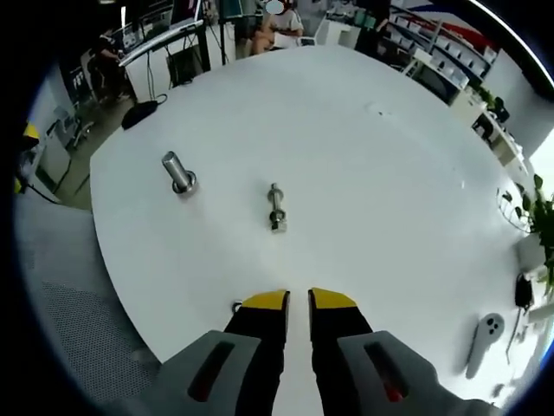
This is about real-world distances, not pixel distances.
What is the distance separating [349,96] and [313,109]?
12.8 cm

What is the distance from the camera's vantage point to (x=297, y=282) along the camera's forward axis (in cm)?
18.0

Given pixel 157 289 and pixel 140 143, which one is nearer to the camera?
pixel 157 289

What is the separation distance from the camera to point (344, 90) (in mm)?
373

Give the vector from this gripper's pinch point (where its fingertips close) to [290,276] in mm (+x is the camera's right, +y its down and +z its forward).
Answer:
(-11, 15, 55)

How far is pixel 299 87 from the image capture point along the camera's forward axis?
354mm

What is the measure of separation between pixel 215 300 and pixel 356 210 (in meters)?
0.197

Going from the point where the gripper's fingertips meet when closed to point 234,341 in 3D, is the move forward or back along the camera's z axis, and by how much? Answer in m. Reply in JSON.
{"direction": "back", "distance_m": 0.071}

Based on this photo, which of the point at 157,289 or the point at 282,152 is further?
the point at 282,152

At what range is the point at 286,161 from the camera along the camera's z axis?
0.248 meters

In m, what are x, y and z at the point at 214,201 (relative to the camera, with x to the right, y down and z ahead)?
(-0.093, -0.009, 0.213)

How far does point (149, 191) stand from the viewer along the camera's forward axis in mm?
211

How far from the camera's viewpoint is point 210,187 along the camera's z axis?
0.221 metres

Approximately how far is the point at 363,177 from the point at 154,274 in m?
0.306

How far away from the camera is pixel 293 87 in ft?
1.154

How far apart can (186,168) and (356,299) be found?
0.915 feet

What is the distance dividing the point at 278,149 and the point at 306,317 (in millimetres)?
221

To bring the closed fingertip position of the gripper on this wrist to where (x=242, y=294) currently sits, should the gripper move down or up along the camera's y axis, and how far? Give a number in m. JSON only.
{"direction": "down", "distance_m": 0.032}

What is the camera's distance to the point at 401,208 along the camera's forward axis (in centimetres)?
23.1

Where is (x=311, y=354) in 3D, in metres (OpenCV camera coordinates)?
(0.022, 0.151, 0.145)

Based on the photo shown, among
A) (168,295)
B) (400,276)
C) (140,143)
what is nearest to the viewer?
(168,295)

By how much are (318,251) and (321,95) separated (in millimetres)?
332

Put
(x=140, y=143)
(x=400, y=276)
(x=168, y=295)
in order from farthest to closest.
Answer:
(x=140, y=143), (x=400, y=276), (x=168, y=295)

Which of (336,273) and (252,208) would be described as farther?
(252,208)

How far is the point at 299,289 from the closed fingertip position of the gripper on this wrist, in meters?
0.057

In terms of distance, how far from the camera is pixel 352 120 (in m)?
0.310

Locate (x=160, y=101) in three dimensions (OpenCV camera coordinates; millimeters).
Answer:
(-333, -276, 324)
